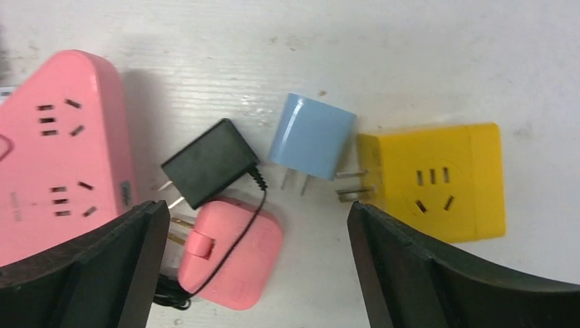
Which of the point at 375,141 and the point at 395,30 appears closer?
the point at 375,141

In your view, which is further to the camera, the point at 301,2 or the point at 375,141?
the point at 301,2

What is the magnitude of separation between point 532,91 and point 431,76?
0.065 metres

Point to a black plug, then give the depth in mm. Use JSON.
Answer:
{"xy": [209, 163], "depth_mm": 210}

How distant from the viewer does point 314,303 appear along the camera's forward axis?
0.815ft

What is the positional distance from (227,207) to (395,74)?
0.136m

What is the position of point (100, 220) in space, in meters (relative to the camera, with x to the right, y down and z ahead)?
(-0.097, 0.029, 0.178)

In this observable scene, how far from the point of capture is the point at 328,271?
24.6 cm

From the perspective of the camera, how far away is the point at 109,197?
0.178 metres

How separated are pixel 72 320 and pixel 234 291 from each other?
161 millimetres

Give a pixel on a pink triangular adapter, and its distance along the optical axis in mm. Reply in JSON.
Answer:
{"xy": [31, 164], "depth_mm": 172}

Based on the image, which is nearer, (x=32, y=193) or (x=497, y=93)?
(x=32, y=193)

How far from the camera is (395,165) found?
18.1cm

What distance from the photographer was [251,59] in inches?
9.05

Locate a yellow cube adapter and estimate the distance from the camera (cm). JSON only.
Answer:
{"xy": [434, 181], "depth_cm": 18.2}

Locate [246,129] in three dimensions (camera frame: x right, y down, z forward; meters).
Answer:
(-0.029, -0.023, 0.234)

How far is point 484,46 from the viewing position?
0.235 metres

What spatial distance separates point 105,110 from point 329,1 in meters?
0.149

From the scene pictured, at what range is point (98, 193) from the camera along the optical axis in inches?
6.97

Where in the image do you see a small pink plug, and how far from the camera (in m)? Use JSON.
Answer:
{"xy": [234, 252], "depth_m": 0.225}

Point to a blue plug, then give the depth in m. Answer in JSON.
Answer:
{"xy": [312, 137], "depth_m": 0.210}

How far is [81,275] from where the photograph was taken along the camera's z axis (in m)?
0.077
